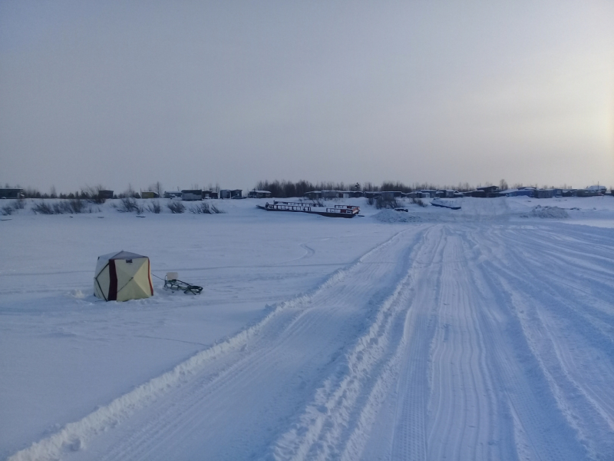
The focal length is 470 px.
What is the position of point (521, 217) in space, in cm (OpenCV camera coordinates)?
(2354, -139, 5191)

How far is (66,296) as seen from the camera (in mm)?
10820

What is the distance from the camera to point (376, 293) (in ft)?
38.1

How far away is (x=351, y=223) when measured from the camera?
146ft

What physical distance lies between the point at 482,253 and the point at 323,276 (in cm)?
910

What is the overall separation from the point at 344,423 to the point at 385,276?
9.76 m

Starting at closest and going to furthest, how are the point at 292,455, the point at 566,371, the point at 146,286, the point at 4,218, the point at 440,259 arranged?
the point at 292,455
the point at 566,371
the point at 146,286
the point at 440,259
the point at 4,218

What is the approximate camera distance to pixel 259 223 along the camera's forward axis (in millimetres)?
44781

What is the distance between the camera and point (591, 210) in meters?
56.0

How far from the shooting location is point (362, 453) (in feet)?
14.1

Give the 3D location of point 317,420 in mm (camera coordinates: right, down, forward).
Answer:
(105, 1918, 4777)

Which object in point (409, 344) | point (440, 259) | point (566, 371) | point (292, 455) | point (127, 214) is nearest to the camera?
point (292, 455)

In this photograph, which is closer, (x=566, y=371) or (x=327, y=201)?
(x=566, y=371)

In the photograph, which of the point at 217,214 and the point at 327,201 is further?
the point at 327,201

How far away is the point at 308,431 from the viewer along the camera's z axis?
4.54 meters

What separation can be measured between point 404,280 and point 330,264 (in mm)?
4205

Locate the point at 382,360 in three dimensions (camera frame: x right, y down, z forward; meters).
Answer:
(1.07, 1.85, 6.72)

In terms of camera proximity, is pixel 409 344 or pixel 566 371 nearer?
pixel 566 371

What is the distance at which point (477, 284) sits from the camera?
42.5 feet

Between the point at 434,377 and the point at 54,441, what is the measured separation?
14.4 feet

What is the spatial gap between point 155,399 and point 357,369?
2.56 metres

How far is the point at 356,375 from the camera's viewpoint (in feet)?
20.0

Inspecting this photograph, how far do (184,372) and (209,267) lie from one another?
1022 cm
